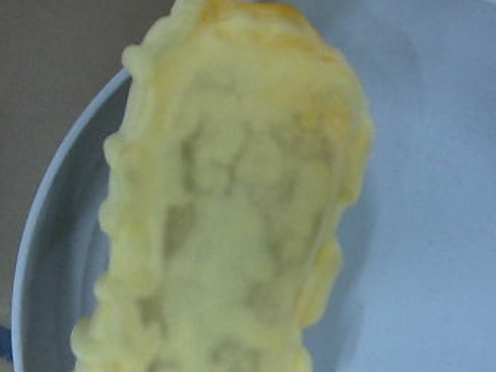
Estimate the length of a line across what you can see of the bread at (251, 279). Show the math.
True size ≈ 5.8 cm
Edge pixels: (110, 250), (328, 296)
Size in the image = sqrt((328 - 110)^2 + (296 - 250)^2) = 223 px
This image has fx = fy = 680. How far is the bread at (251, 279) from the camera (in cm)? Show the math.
Depth = focal length * true size / size in the image = 680 * 5.8 / 223 = 17.7 cm
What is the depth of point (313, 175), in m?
0.17
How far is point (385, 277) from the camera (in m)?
0.21
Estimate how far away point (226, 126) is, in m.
0.16
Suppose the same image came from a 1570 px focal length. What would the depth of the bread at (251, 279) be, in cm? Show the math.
Depth = focal length * true size / size in the image = 1570 * 5.8 / 223 = 40.8 cm
